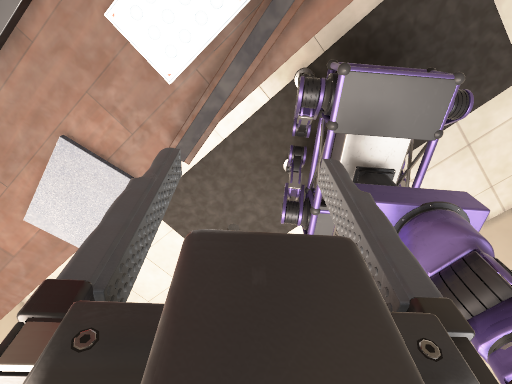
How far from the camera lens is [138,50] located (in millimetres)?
549

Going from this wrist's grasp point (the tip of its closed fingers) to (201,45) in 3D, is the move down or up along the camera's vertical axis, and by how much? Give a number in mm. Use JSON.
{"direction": "up", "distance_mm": 263}

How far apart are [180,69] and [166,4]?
10.8 centimetres

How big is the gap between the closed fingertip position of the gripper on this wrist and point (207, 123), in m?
0.42

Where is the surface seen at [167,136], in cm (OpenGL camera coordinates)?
(-19.6, 12.3, -63.4)

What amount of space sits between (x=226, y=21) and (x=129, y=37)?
0.19 metres

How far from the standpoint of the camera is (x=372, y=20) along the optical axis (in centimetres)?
115.4

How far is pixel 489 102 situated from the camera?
51.20 inches

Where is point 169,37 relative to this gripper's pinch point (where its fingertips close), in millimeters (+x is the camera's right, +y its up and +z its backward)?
(-160, 275, -369)

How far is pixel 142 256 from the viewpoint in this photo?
0.347ft

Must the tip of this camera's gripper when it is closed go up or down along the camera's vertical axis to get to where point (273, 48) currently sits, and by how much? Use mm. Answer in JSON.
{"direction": "up", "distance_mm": 259}

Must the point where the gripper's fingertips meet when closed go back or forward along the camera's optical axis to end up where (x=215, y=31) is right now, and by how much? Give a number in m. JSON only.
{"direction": "forward", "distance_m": 0.363}

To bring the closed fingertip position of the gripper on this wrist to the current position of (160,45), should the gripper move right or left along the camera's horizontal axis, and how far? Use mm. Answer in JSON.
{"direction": "left", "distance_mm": 179}

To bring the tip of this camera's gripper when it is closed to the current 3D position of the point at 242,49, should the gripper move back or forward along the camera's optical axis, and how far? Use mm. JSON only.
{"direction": "forward", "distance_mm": 331}

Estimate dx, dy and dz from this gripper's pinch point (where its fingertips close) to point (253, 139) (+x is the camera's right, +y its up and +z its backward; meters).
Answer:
(-0.010, 0.243, -1.235)

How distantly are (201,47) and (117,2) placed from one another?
0.530 ft

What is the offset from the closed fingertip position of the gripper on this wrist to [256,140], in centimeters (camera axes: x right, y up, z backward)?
(0.5, 23.8, -123.7)

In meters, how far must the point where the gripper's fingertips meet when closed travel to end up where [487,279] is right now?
0.43

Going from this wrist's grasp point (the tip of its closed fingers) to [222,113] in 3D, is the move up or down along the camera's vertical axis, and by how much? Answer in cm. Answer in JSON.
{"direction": "up", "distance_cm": 14.3}

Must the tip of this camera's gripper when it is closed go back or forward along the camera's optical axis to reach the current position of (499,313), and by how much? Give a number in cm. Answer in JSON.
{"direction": "forward", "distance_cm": 20.8}
